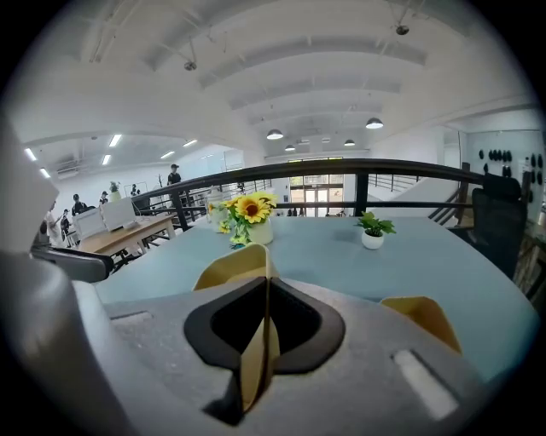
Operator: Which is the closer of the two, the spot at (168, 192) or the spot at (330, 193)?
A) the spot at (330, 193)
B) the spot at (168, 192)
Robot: B)
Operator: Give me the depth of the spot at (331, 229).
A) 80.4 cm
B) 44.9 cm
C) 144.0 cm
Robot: B)
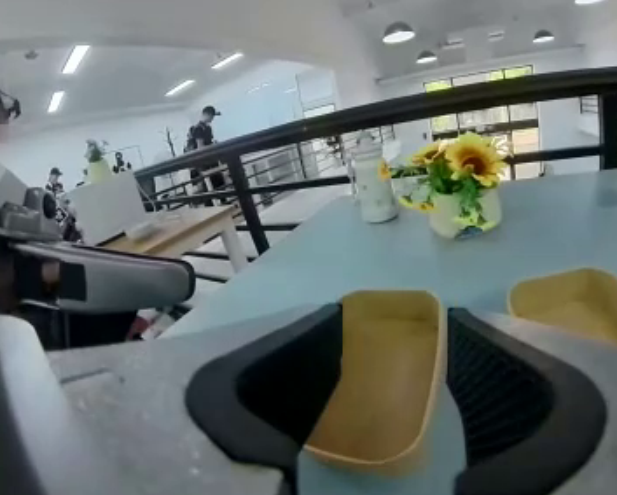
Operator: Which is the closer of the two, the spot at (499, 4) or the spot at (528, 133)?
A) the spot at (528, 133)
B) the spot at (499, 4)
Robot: B)
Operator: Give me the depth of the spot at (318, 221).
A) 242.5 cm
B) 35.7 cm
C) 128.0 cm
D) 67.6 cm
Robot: D)
